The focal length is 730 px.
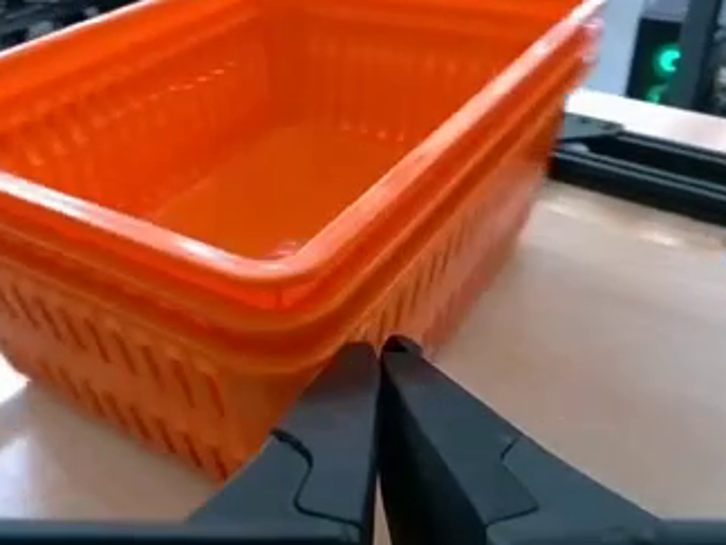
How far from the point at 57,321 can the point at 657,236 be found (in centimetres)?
43.1

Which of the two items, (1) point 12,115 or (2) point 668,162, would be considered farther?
(2) point 668,162

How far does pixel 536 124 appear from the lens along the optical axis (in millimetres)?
181

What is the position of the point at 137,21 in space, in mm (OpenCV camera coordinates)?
(-71, -79, 223)

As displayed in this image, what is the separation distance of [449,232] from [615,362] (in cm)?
6.0

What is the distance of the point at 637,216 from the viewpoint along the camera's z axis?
51.3 cm

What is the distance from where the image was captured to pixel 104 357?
14.4 cm

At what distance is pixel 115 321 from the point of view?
12.9 centimetres

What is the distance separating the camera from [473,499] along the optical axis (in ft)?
0.204

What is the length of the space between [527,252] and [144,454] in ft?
0.401

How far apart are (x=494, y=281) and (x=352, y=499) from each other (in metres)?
0.152

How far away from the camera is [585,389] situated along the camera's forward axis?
0.170m

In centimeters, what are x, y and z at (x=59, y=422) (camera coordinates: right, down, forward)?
(-7.5, 3.7, 17.6)

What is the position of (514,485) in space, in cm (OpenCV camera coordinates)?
(1.3, 1.8, 6.4)

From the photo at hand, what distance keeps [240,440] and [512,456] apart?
7.6 cm

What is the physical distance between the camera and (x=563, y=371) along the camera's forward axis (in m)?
0.176

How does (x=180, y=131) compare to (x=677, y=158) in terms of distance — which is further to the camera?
(x=677, y=158)

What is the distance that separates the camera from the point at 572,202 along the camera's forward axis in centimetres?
52.9

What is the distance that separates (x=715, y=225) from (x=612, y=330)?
363mm

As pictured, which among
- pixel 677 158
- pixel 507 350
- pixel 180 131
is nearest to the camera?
pixel 507 350

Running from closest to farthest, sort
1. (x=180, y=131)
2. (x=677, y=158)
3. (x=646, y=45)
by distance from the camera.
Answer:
(x=180, y=131) < (x=677, y=158) < (x=646, y=45)

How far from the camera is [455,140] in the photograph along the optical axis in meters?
0.142

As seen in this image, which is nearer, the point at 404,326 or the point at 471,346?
the point at 404,326
